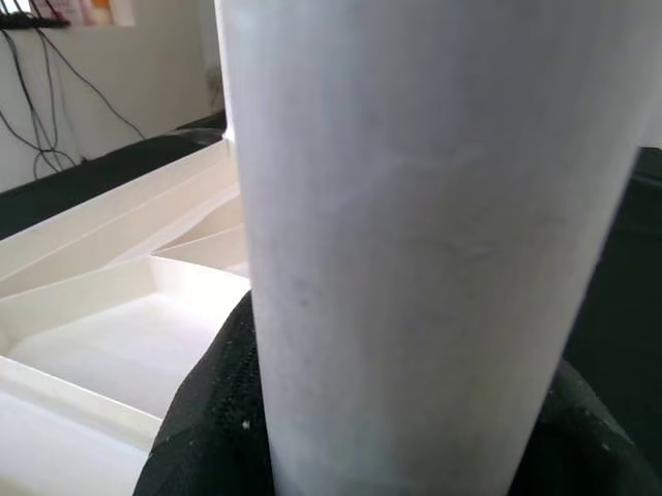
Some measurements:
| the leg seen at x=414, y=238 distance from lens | 0.048 meters. |
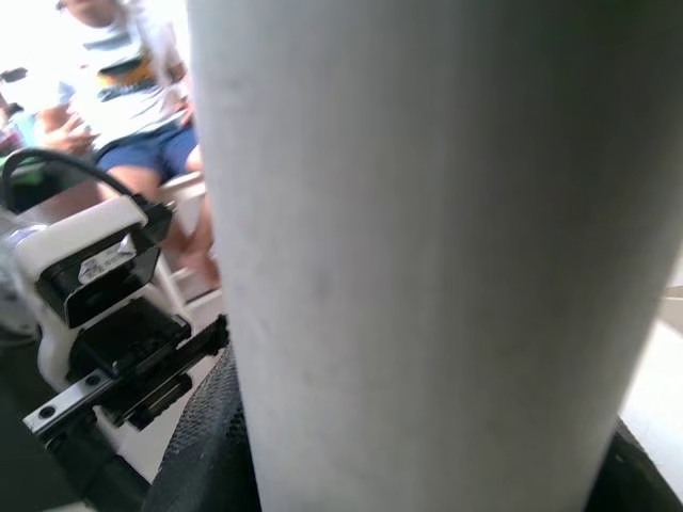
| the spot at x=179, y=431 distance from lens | 0.065 meters. |
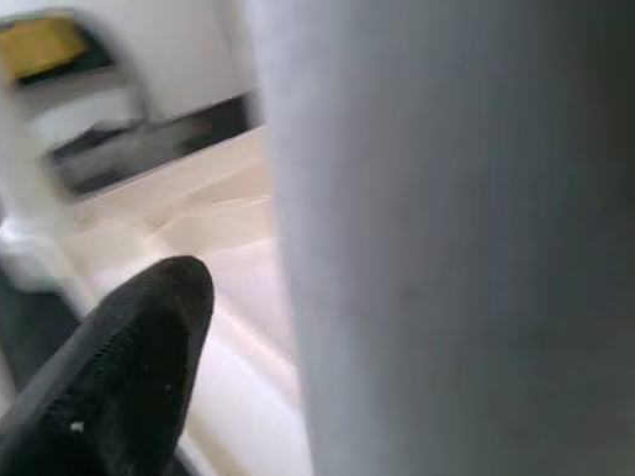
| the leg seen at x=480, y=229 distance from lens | 0.051 meters. |
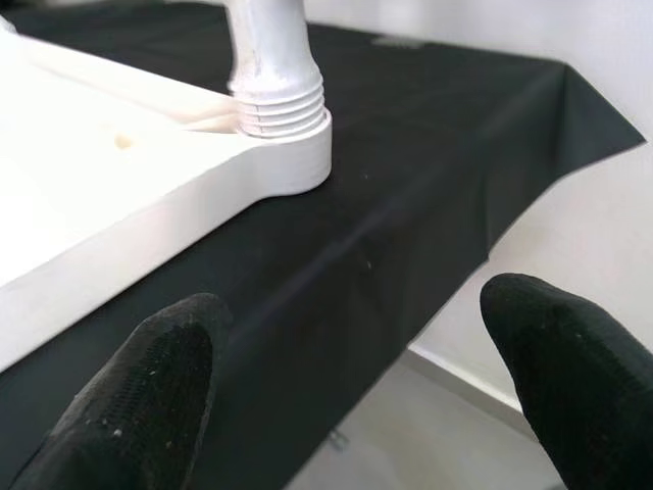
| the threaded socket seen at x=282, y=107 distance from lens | 0.213 meters. |
